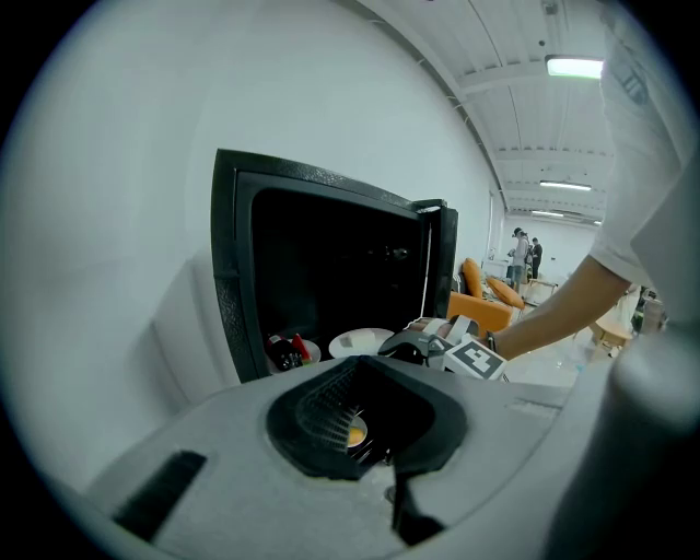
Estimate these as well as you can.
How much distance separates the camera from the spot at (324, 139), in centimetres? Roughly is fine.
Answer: 59
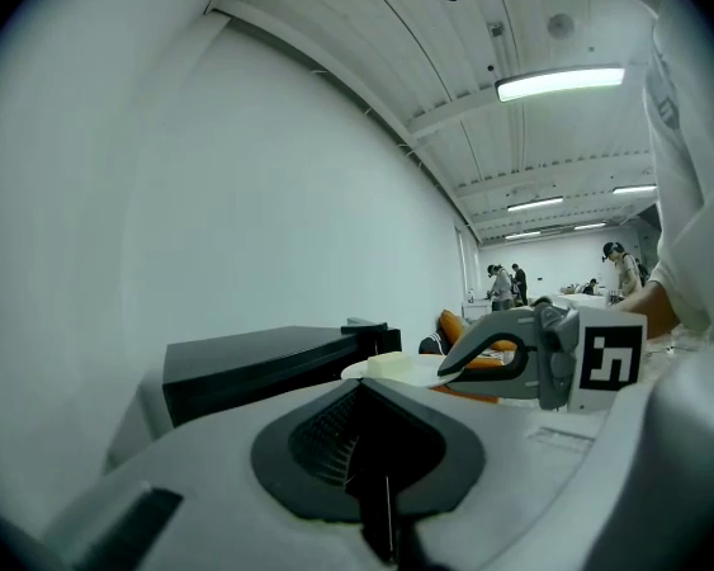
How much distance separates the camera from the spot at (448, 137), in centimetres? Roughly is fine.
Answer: 213
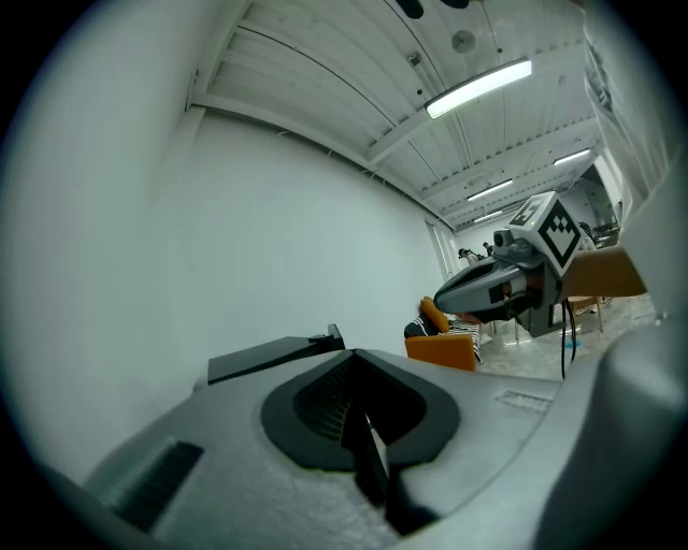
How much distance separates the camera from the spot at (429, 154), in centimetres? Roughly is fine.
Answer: 233
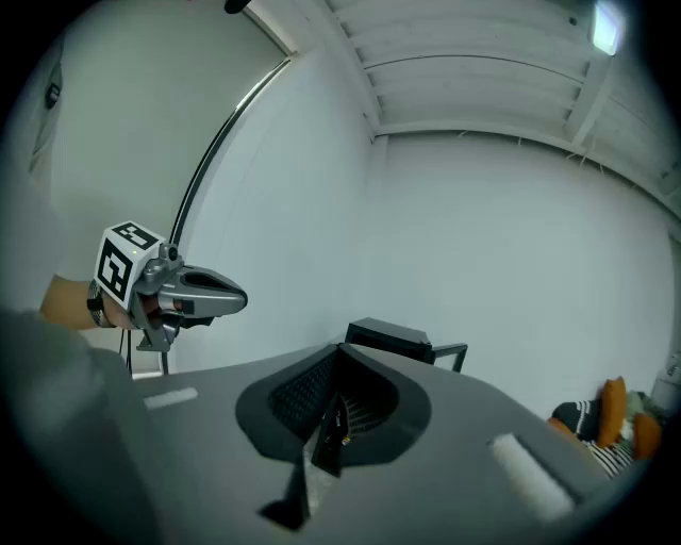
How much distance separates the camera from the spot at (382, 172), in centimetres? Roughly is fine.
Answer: 141
